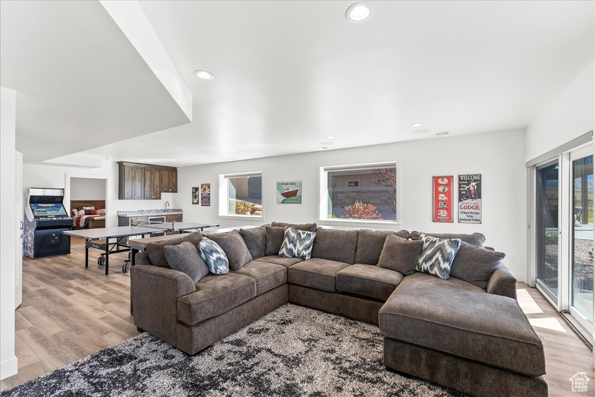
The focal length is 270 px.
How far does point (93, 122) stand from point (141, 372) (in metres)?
2.53

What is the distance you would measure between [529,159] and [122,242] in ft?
25.2

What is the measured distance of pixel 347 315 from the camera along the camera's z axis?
300 centimetres

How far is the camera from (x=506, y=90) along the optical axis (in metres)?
2.75

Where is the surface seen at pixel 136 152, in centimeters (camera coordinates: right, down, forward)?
(-365, -103, 614)

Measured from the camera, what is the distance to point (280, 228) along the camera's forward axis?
4.23 m

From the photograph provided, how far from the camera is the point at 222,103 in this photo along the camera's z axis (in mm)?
3047

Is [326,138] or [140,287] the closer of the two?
[140,287]

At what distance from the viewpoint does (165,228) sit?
5.22 meters

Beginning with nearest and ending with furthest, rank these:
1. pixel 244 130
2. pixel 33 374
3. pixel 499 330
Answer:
pixel 499 330 < pixel 33 374 < pixel 244 130

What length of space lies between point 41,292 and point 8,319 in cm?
228

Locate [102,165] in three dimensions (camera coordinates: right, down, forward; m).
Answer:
(-5.19, -0.89, 7.23)

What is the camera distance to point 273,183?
683 centimetres

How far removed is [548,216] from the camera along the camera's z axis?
11.7ft

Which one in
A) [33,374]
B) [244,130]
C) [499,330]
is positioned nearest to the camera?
[499,330]

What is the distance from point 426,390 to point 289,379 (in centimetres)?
94

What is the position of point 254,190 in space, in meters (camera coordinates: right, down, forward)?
(-1.17, -0.23, 7.46)

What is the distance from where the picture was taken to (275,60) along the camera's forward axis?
2.12 meters

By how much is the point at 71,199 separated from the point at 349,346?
11.7 meters

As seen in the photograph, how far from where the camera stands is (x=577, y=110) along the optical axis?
8.09ft

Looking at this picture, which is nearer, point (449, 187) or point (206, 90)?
point (206, 90)

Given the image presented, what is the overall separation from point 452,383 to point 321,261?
2.00 metres
